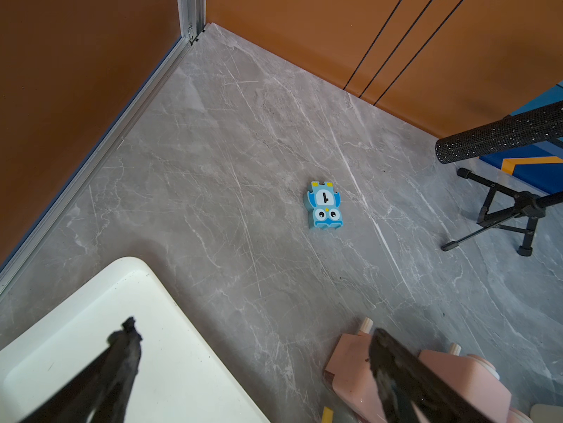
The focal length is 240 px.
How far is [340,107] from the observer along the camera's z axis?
471 millimetres

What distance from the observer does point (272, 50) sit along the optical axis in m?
0.49

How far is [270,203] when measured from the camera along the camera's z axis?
364 millimetres

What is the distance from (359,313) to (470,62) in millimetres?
428

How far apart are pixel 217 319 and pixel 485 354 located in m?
0.40

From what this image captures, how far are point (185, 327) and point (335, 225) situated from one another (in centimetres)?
24.4

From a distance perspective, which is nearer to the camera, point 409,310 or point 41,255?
point 41,255

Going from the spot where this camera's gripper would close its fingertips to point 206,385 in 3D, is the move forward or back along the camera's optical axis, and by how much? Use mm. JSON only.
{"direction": "forward", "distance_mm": 169}

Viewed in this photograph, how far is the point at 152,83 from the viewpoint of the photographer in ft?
1.37

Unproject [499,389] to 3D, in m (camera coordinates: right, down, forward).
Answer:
(0.236, 0.181, 0.286)

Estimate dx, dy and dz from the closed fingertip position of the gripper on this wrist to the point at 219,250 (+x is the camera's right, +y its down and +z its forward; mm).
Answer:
(-77, 1, 224)

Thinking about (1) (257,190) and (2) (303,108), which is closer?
(1) (257,190)

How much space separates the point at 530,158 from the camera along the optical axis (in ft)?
1.80

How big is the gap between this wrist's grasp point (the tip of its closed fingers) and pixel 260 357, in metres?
0.23

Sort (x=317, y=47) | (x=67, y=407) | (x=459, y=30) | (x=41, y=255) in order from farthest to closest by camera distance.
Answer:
1. (x=317, y=47)
2. (x=459, y=30)
3. (x=41, y=255)
4. (x=67, y=407)

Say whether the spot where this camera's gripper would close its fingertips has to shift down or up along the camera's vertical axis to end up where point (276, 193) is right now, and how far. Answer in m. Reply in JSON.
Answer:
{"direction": "up", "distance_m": 0.076}

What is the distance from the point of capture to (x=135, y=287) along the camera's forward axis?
0.27 metres

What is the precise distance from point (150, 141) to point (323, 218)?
285 millimetres

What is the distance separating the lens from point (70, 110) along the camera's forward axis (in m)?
0.29

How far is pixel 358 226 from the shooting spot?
0.40 m

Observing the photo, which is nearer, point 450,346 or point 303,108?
point 450,346

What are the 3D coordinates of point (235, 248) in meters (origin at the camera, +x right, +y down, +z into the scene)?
(-0.066, 0.048, 0.327)

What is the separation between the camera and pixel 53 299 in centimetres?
24.7

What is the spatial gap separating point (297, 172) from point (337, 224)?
101 mm

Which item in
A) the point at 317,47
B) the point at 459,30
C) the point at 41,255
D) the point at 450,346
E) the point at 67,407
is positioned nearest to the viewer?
the point at 67,407

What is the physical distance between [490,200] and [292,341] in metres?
0.41

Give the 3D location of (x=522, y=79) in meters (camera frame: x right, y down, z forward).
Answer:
(0.393, -0.204, 0.428)
